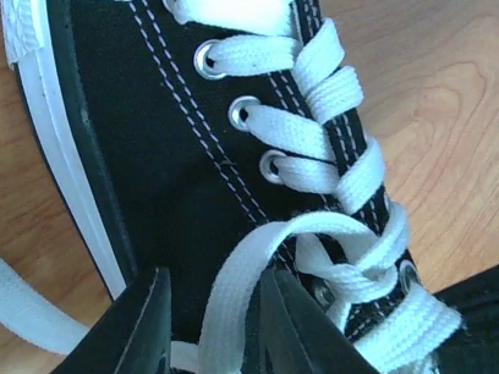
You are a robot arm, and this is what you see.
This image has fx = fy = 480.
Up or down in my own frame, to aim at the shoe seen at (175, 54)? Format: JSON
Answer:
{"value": "up"}
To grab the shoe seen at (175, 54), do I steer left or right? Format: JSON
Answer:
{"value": "left"}
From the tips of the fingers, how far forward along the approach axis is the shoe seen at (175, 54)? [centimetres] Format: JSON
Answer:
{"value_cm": 4.1}
